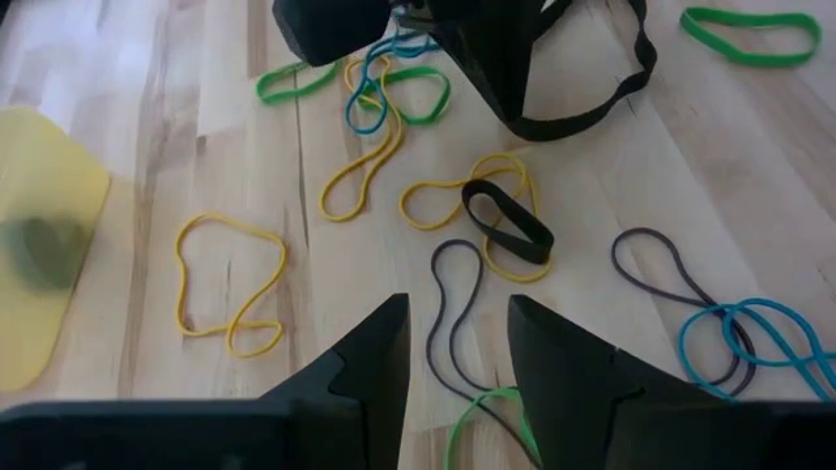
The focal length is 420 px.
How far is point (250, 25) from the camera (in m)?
0.371
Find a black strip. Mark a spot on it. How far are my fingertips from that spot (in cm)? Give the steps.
Where the fingertips would meet: at (460, 313), depth ≈ 11.0 cm
Black strip: at (532, 250), depth ≈ 21.2 cm
Forward = object depth − fingertip depth = 21.2 − 11.0 = 10.2 cm
Right of the fingertips ≈ 4.5 cm
Down from the fingertips ≈ -1.4 cm
Distance = √(forward² + right² + down²) = √(10.2² + 4.5² + (-1.4)²) = 11.2 cm
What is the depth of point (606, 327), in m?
0.203
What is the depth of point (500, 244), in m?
0.222
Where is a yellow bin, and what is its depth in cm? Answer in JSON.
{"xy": [54, 176], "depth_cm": 28.7}
